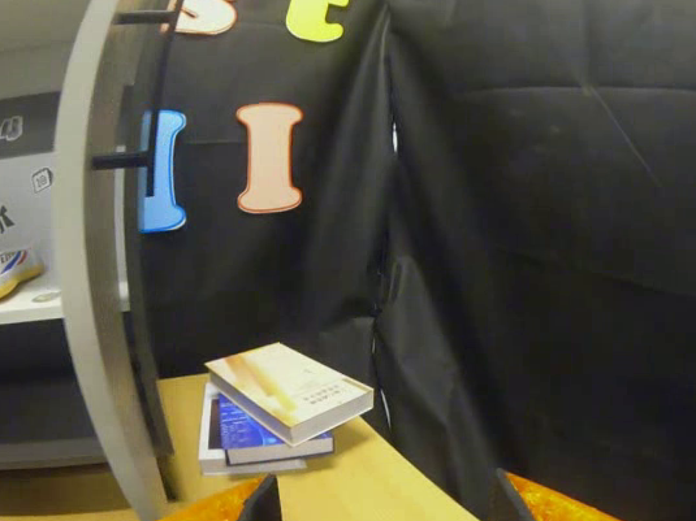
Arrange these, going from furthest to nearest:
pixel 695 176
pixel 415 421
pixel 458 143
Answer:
pixel 415 421, pixel 458 143, pixel 695 176

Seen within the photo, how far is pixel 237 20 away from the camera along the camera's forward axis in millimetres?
811

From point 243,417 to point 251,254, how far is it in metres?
0.47

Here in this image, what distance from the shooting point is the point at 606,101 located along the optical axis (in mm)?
559

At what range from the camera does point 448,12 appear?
813 millimetres

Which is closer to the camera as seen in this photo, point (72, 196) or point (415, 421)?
point (72, 196)

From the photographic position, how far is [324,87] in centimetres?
98.4

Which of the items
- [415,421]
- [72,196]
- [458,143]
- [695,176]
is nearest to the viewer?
[72,196]

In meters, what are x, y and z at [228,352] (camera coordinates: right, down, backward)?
(-0.290, 0.243, -0.932)

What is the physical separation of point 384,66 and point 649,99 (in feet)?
2.35

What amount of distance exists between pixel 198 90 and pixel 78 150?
0.78 m

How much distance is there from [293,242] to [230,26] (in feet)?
2.10

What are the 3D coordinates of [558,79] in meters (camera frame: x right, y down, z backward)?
(0.372, -0.395, -0.623)

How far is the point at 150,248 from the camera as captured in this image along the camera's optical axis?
78.8 centimetres

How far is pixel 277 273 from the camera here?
1.00 metres

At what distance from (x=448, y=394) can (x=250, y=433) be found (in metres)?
0.57

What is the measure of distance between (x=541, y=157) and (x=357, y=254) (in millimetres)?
536

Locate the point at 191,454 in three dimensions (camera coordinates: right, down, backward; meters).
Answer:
(-0.263, 0.345, -0.566)

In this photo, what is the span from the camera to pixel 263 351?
74.8 centimetres

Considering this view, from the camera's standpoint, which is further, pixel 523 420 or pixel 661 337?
pixel 523 420

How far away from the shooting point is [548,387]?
710 mm

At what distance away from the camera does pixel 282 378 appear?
0.65 m

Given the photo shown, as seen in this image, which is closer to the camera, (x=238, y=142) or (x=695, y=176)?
(x=695, y=176)
